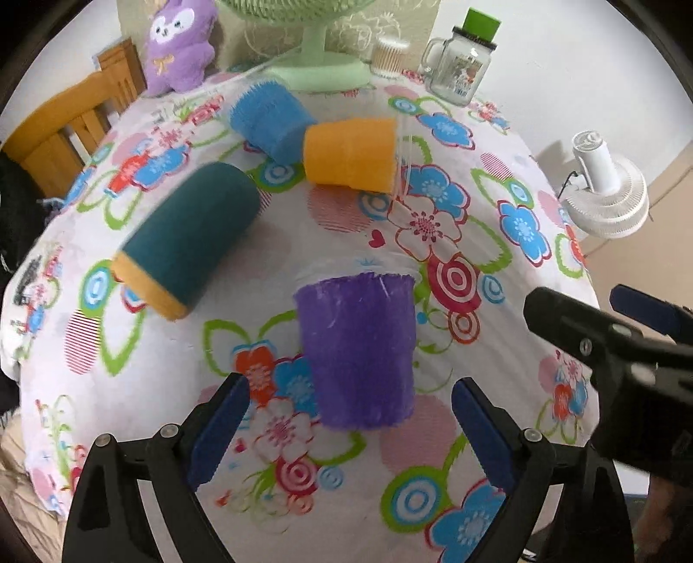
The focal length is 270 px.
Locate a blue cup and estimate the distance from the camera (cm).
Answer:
(268, 121), 18.5 cm

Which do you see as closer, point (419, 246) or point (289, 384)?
point (289, 384)

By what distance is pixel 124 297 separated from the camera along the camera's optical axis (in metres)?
0.166

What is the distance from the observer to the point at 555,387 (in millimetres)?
188

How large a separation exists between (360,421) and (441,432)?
0.086 metres

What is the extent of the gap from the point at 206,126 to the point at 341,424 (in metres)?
0.354

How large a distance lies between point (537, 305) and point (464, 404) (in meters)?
0.052

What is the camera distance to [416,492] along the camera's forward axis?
0.149 meters

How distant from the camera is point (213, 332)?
6.70 inches

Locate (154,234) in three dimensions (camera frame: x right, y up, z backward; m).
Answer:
(-0.120, 0.042, -0.129)

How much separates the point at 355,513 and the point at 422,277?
0.607 ft

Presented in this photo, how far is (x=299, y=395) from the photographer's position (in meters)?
0.165

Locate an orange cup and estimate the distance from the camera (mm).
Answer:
(351, 156), 179 mm

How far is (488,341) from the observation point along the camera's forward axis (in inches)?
7.67

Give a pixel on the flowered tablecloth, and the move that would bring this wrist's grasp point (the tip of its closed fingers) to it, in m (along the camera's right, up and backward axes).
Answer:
(433,234), offset (0.074, 0.094, -0.090)

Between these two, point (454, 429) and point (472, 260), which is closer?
point (454, 429)

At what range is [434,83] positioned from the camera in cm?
31.4

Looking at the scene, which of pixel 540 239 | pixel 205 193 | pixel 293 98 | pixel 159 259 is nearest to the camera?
pixel 159 259

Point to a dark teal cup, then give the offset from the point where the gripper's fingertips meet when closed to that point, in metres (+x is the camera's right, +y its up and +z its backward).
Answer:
[182,238], offset (-0.102, 0.074, -0.007)

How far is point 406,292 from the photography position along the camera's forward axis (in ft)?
0.433

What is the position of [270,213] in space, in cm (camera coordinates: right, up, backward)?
(-6.6, 7.4, -20.8)

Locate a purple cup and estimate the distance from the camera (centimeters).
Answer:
(357, 349), 12.0 centimeters
